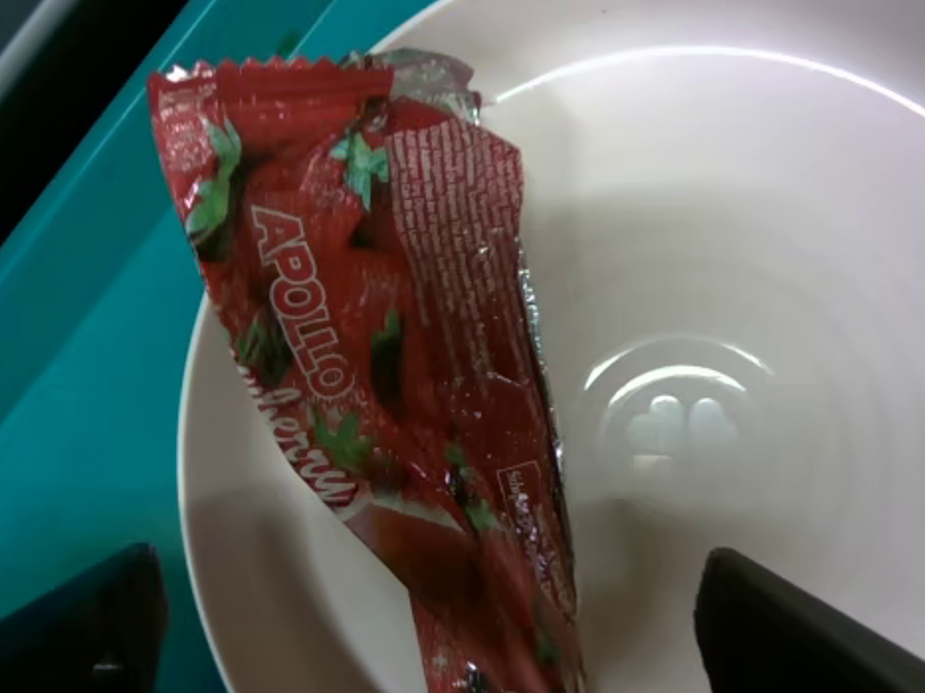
In terms of distance from the viewer, the red wrapper near column 347, row 193 is, compared with the teal tray near column 0, row 478, closer.
In the photo, the teal tray near column 0, row 478 appears, relative to the red wrapper near column 347, row 193, more to the left.
The vertical direction in the image that takes the gripper toward the red wrapper near column 347, row 193 is up.
